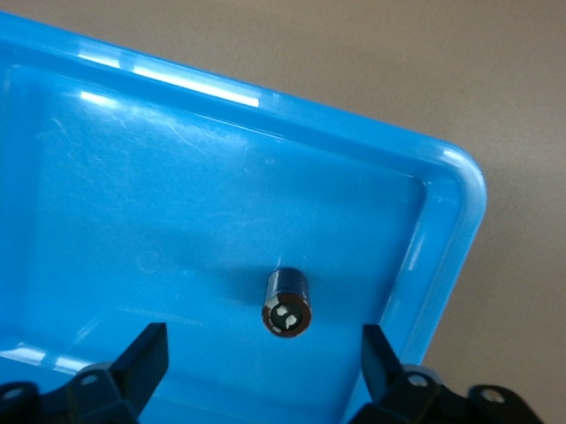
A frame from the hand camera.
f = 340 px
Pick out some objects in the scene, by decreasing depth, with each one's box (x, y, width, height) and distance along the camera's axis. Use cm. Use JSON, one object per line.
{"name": "blue plastic tray", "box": [0, 14, 486, 410], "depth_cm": 23.1}
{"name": "small dark cylinder", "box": [262, 268, 49, 69], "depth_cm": 20.4}

